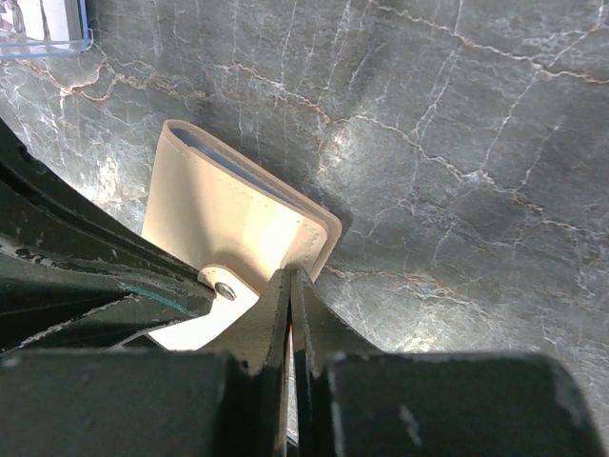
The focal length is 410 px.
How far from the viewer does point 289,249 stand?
5.64 inches

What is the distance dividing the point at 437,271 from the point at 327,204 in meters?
0.043

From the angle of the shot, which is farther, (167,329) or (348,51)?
(167,329)

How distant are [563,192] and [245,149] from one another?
0.102 metres

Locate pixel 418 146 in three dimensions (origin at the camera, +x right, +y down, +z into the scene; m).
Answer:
(0.034, -0.024, 0.123)

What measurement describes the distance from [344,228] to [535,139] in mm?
64

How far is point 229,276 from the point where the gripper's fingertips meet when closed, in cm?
2.3

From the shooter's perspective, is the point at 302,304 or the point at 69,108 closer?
the point at 302,304

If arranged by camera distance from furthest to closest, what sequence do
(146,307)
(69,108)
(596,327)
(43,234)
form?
1. (69,108)
2. (146,307)
3. (596,327)
4. (43,234)

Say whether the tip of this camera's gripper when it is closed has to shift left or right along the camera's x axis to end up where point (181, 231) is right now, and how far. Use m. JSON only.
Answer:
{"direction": "left", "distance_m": 0.044}

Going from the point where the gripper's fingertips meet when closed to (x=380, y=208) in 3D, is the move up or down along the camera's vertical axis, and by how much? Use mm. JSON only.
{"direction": "up", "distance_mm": 24}

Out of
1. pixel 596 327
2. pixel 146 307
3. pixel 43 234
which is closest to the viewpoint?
pixel 43 234

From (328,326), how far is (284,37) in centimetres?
9.0

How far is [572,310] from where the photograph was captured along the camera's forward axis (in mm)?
119

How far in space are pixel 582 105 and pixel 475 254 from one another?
4.9 cm

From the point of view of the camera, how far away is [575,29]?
95mm

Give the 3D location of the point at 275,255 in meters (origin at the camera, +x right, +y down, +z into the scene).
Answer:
(-0.010, 0.010, 0.146)

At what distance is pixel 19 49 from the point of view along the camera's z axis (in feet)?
0.580

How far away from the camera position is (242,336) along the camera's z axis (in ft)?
0.280

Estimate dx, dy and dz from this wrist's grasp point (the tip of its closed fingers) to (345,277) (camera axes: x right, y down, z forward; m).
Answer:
(0.020, 0.001, 0.004)

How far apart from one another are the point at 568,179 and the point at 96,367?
0.379 feet

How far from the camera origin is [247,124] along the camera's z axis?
148mm

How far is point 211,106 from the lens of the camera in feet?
0.501

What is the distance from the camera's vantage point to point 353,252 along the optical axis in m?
0.147

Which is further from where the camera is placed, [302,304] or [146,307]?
[146,307]

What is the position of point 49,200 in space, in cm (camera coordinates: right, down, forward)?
(-6.8, -0.8, 10.8)

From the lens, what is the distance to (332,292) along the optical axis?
0.159m
